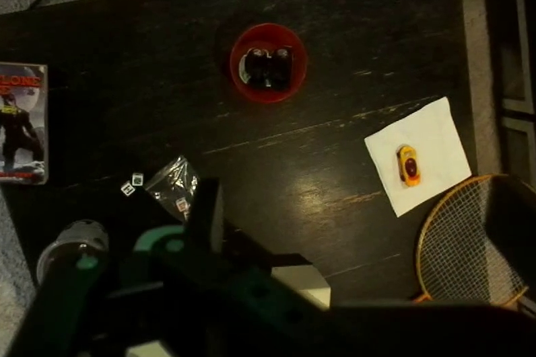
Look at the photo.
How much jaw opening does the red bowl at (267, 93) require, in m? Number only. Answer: 0.120
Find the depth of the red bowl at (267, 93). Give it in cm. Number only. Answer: 76.4
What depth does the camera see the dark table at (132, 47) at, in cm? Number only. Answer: 75.1
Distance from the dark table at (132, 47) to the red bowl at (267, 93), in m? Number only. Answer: 0.218
